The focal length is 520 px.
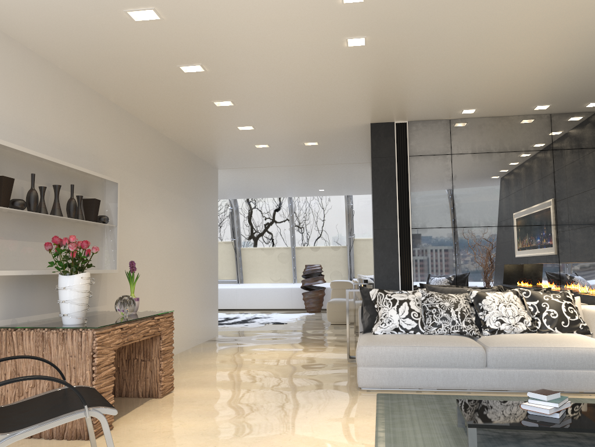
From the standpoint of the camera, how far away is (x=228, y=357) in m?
6.67

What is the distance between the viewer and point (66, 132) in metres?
4.57

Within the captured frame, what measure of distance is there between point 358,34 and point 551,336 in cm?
334

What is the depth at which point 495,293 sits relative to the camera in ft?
17.6

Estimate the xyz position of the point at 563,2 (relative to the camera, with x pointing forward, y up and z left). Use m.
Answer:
(3.49, 1.49, -1.80)

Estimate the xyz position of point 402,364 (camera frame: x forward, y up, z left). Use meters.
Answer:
(4.70, -1.28, -0.96)

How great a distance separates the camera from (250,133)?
6750mm

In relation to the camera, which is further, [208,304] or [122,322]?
[208,304]

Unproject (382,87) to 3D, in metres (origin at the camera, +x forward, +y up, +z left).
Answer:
(5.08, 1.34, -0.84)

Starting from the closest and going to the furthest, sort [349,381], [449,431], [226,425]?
[449,431]
[226,425]
[349,381]

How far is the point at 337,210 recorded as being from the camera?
1394 centimetres

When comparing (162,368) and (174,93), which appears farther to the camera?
(174,93)

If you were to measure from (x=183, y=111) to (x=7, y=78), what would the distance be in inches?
84.2

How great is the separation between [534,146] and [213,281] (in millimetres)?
5311

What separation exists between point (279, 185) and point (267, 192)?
37.7 inches

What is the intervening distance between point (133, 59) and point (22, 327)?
2.29m

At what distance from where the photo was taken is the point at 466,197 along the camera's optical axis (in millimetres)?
6100

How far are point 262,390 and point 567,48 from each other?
3.98 meters

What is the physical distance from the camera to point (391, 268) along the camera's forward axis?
20.2ft

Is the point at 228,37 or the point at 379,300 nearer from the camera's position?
the point at 228,37

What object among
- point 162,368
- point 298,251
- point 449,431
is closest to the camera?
point 449,431

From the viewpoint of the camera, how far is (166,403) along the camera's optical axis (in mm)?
4411

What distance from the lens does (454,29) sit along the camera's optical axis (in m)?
3.86
